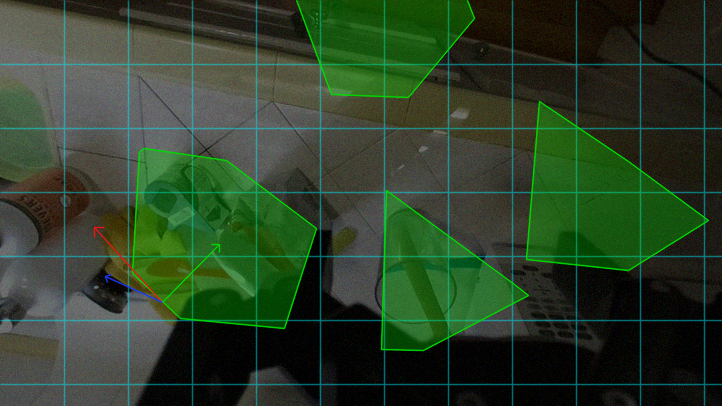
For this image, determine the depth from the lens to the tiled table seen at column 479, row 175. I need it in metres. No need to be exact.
0.52

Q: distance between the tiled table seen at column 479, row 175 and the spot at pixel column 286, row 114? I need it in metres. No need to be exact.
0.25

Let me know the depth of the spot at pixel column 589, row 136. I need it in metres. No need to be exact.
0.49

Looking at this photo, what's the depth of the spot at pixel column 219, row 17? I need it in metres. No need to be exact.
0.53

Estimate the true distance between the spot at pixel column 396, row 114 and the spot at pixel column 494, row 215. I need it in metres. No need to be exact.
0.19

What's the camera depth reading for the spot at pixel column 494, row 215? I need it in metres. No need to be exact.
0.54

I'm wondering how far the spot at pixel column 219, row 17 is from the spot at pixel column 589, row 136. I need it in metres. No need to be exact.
0.48

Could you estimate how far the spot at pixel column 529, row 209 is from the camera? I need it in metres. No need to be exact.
0.54

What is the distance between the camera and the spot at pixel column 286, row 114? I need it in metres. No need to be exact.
0.49

